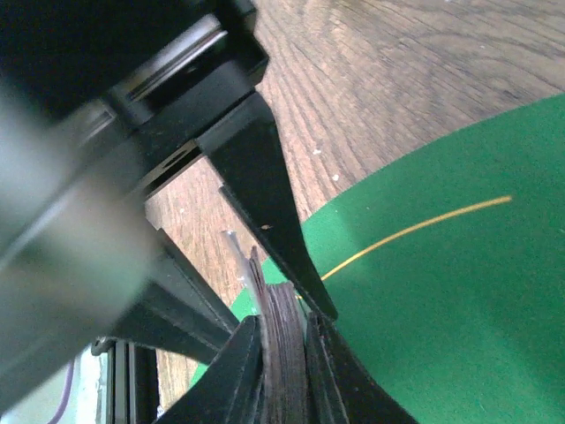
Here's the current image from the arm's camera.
In camera coordinates, the point at (x=293, y=61) has a depth of 26.1 centimetres.
Along the camera's viewing axis, the point at (x=194, y=378) is 23.4 centimetres out.
In camera coordinates, the point at (x=296, y=15) has a depth of 27.6 centimetres.
From the lens, the point at (x=314, y=326) is about 8.2 centimetres away.
The camera is separated from the point at (x=179, y=311) by 11.3 centimetres.
Given the point at (x=302, y=86) and the point at (x=440, y=352), the farther one from the lens is the point at (x=302, y=86).
